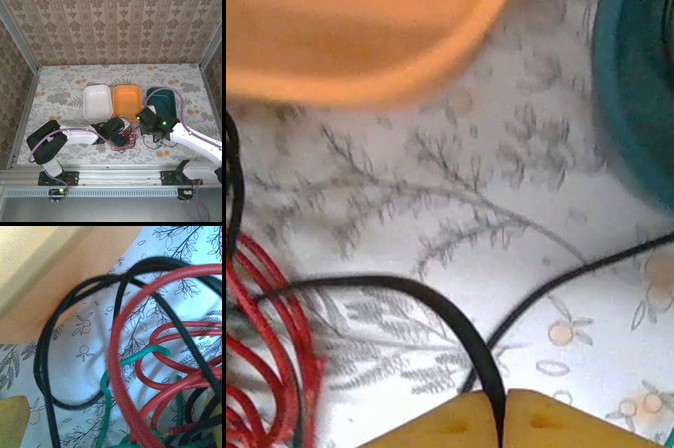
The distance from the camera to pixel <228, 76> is 6.0 inches.
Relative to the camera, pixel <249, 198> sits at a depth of 8.5 inches.
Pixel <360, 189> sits 8.4 inches from the camera.
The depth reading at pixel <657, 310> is 8.2 inches.
